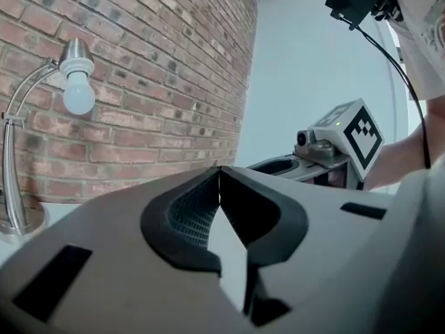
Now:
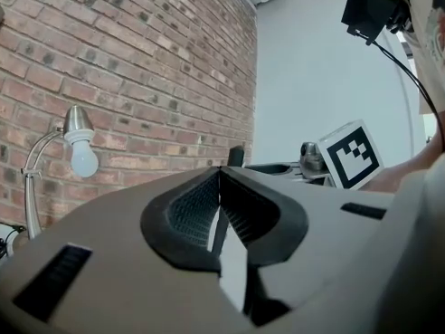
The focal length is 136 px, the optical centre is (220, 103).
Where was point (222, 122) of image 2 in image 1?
[217, 93]
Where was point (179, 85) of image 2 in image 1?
[179, 47]
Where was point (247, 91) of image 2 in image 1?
[242, 68]
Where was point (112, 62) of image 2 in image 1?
[115, 11]
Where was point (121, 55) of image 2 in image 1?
[125, 7]
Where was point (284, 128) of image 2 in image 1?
[275, 108]
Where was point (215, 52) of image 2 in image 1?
[217, 23]
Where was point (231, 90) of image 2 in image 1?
[228, 64]
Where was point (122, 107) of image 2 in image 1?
[120, 59]
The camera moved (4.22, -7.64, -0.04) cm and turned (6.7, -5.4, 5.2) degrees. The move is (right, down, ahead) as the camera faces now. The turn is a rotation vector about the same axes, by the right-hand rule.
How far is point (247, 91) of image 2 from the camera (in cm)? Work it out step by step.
Same point in image 1: (242, 68)
Lens distortion: small
Without the rotation = (242, 68) rotated by (-6.7, 5.4, -5.2) degrees = (252, 82)
Parallax in y = 82 - 91 = -9 px, too small to triangulate
Estimated depth ~ 101.4 cm
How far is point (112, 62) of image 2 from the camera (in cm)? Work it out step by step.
Same point in image 1: (115, 11)
Lens distortion: too large to triangulate
Estimated depth ~ 37.2 cm
